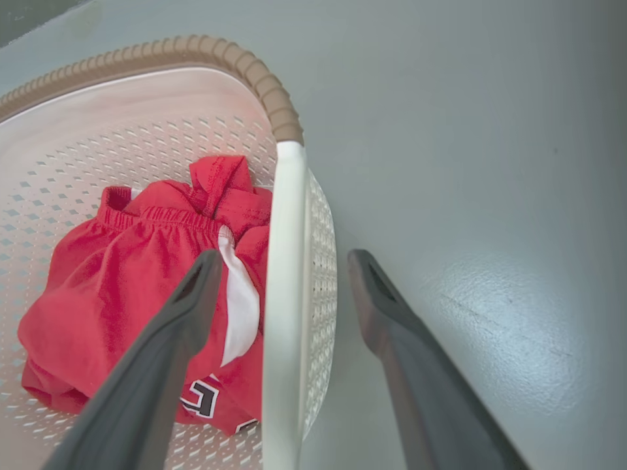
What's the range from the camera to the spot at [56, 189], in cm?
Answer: 20.4 centimetres
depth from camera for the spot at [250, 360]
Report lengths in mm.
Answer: 190 millimetres
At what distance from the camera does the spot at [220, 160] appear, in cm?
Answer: 19.6 centimetres
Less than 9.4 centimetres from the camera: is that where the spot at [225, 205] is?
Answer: Nope
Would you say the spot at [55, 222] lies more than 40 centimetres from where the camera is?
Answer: Nope
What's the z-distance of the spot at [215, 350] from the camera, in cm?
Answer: 17.9 centimetres
